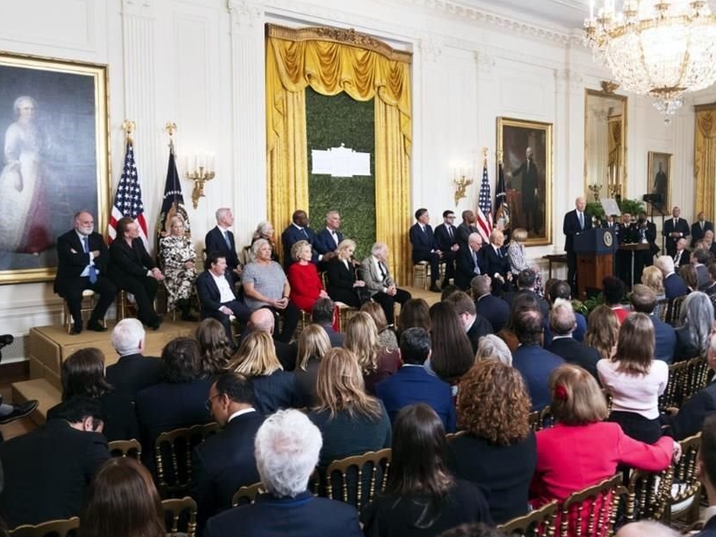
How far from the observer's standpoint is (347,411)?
323 centimetres

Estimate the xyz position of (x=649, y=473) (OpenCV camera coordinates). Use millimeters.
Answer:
(1259, 884, 2899)

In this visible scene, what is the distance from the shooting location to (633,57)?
8989mm

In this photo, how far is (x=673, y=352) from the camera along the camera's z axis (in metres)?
5.85

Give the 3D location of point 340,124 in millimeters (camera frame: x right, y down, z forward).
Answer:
(-282, -2324, 10718)

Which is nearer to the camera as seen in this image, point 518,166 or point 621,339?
point 621,339

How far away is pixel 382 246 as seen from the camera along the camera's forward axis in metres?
9.03

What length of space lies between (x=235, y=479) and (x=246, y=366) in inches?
44.8

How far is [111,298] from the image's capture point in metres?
7.20

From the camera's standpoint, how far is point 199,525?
2.95 m

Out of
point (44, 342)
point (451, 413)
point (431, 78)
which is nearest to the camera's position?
point (451, 413)

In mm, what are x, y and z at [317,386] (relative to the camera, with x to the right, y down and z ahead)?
(-199, 588, 3303)

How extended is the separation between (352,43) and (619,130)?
7.89 m

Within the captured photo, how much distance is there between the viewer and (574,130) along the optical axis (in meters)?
14.5

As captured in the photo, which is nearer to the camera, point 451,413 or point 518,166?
point 451,413

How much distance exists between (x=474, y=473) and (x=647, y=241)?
1333 cm

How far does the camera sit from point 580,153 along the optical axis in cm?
1461

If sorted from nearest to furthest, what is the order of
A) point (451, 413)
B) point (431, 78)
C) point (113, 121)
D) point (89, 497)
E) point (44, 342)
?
point (89, 497)
point (451, 413)
point (44, 342)
point (113, 121)
point (431, 78)

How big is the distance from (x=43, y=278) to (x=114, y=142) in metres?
1.87

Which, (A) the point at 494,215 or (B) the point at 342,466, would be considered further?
(A) the point at 494,215

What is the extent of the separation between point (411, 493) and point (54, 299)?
665 cm

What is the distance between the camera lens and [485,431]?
2690 millimetres

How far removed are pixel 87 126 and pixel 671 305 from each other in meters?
7.17
